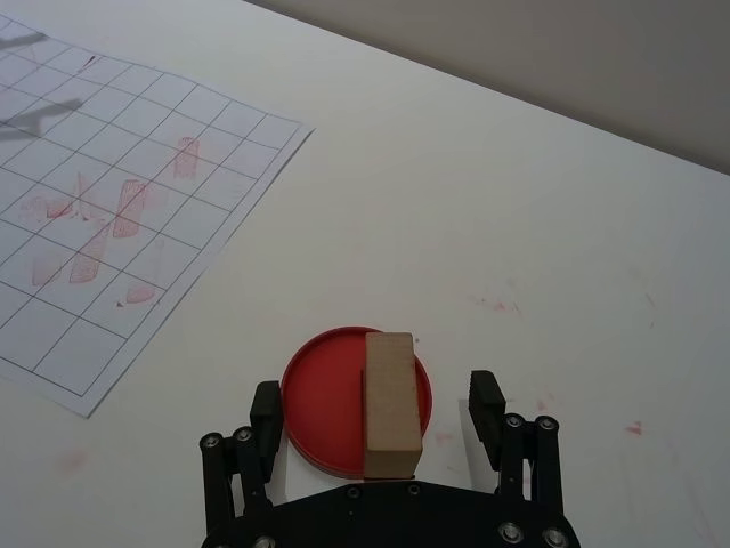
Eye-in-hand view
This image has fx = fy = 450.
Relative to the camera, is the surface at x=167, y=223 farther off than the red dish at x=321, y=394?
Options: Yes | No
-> Yes
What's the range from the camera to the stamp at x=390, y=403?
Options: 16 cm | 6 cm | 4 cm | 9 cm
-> 16 cm
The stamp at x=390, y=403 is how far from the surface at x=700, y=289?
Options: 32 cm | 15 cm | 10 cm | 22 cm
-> 22 cm
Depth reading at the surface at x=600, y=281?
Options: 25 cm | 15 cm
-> 25 cm
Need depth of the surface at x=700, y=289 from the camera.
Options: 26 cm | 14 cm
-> 26 cm
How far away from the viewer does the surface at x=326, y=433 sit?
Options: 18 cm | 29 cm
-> 18 cm
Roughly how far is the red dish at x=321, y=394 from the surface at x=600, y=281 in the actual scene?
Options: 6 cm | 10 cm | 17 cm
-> 17 cm
